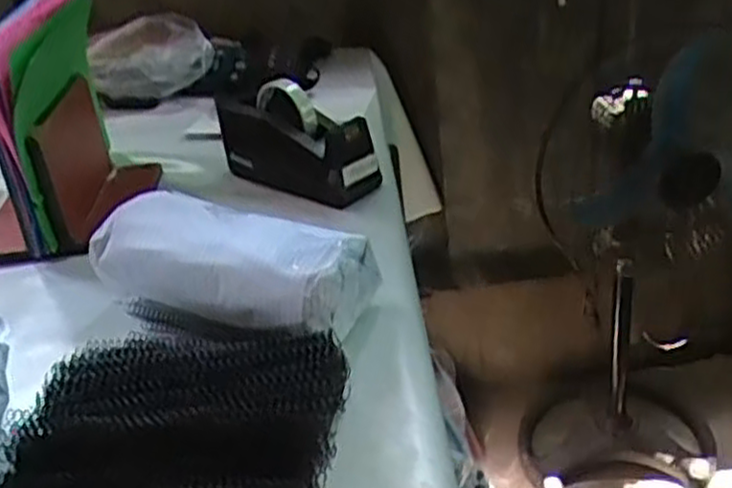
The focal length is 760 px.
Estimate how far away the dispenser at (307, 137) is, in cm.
91.3
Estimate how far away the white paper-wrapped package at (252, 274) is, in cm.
69.3
